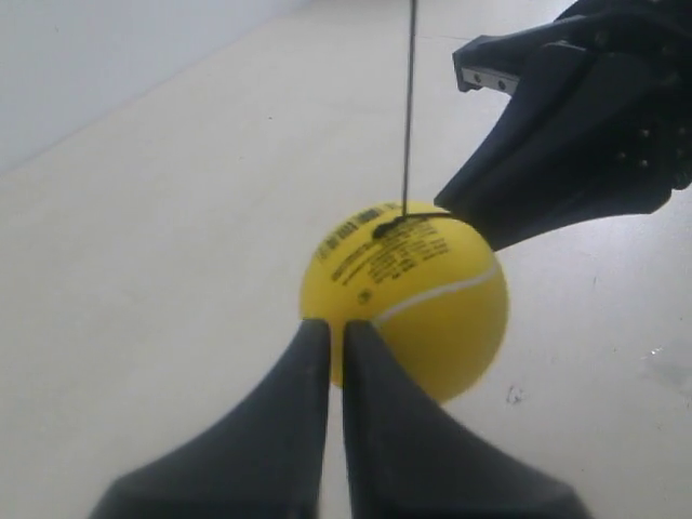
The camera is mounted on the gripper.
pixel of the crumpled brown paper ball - No crumpled brown paper ball in view.
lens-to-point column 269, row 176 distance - 46.1 cm.
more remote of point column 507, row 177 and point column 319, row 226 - Point column 319, row 226.
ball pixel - column 407, row 298
